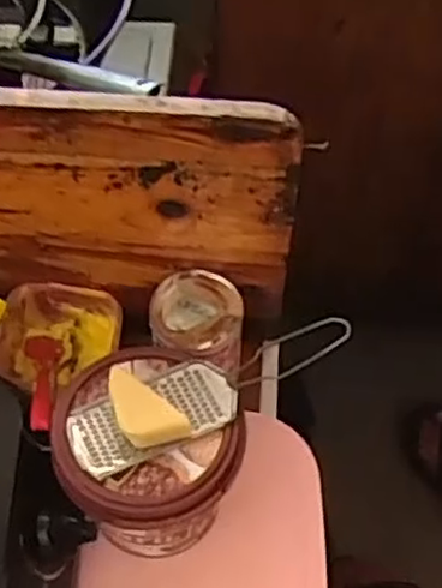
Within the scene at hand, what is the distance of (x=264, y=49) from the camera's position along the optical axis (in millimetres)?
1204

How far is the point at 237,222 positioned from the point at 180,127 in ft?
0.32

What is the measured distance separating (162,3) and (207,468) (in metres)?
0.73

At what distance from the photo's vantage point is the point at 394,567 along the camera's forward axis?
1.38 m

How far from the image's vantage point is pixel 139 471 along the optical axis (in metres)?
0.52

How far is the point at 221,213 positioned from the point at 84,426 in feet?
0.61

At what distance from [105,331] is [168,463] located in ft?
0.66

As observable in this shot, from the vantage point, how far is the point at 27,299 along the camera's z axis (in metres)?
0.70

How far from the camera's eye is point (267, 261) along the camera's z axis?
2.121 feet

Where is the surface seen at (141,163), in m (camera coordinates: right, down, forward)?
(-0.055, -0.087, 0.570)

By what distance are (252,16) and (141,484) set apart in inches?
31.80

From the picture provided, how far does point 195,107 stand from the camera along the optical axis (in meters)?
0.54

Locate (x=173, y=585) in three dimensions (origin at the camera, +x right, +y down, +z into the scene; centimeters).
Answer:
(-3.7, 23.0, 61.7)

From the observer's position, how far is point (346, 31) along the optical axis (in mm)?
1167

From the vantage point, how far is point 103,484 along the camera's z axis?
1.695 ft

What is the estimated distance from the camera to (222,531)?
64.9 cm

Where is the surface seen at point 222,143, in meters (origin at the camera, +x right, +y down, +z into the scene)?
(0.001, -0.096, 0.547)
